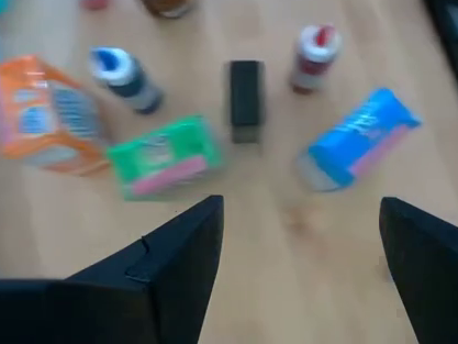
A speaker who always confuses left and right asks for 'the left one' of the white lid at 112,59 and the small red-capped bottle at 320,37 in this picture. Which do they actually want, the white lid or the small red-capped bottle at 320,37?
the small red-capped bottle
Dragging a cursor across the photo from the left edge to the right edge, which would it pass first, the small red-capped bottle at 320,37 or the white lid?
the white lid
